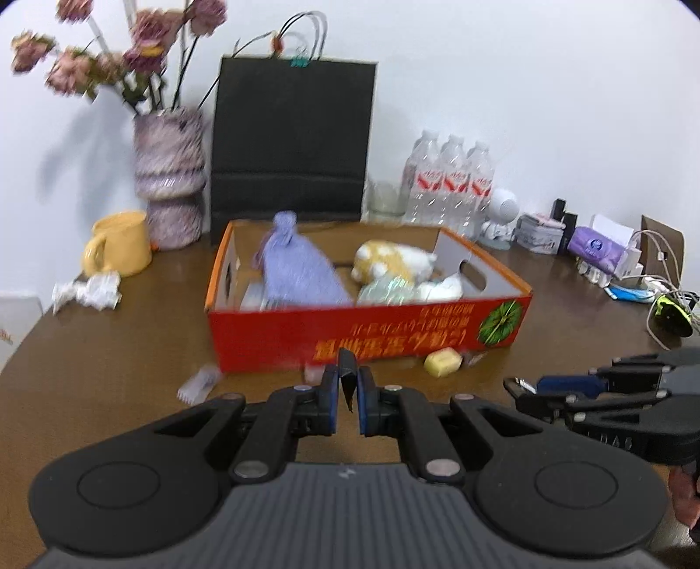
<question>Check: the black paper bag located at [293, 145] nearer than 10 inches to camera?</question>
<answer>no</answer>
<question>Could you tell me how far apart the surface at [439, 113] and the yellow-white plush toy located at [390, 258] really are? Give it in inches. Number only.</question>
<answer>15.7</answer>
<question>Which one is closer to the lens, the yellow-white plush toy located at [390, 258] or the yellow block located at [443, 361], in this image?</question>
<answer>yellow block</answer>
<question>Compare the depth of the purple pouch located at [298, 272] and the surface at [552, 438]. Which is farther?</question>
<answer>purple pouch located at [298, 272]</answer>
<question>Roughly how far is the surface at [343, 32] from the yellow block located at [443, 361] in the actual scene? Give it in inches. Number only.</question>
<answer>23.4</answer>
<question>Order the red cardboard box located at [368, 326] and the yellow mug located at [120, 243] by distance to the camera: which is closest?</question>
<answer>red cardboard box</answer>
